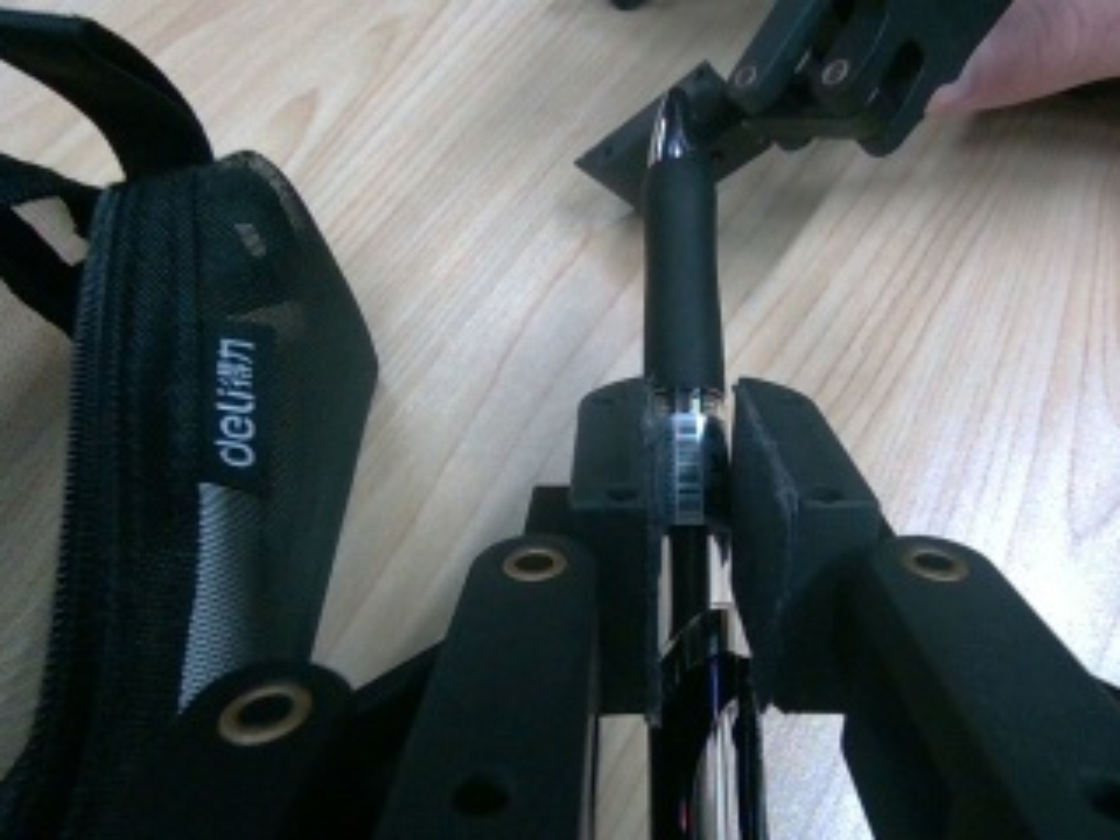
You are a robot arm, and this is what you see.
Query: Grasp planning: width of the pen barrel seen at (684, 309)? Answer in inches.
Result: I'd estimate 0.4 in.
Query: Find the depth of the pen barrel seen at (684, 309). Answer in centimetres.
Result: It's 11.0 cm away.
